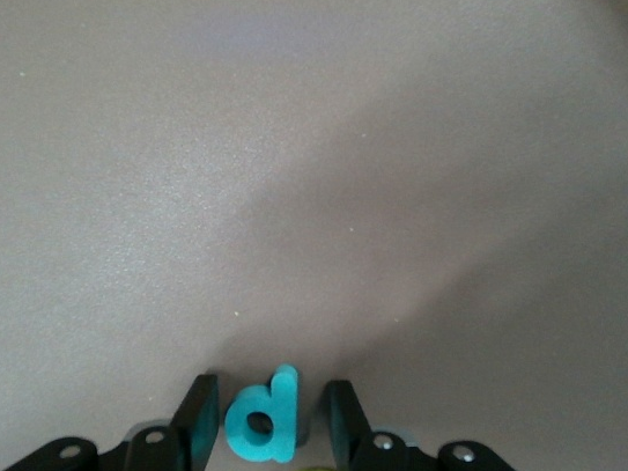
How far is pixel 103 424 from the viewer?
0.528 feet

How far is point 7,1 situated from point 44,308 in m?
0.107

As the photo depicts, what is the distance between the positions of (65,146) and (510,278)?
157 millimetres

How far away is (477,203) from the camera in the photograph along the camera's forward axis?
146mm

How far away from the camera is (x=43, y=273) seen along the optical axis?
0.158 metres

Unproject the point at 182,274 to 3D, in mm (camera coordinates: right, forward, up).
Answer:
(-46, 154, -14)

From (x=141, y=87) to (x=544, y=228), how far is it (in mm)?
141

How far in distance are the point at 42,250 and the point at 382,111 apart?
0.420ft

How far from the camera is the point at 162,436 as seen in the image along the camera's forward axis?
0.115 metres

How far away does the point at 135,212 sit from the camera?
154 mm

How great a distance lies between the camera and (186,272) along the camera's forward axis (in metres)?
0.154

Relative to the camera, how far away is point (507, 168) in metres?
0.144

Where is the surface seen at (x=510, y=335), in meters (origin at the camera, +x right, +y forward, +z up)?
(0.065, 0.148, -0.033)

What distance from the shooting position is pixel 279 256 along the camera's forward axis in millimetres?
151

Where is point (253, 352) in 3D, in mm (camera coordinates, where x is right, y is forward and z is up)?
(-21, 155, -41)

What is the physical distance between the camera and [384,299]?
150mm

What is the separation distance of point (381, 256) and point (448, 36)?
0.240 ft

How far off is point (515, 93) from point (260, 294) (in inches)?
4.14
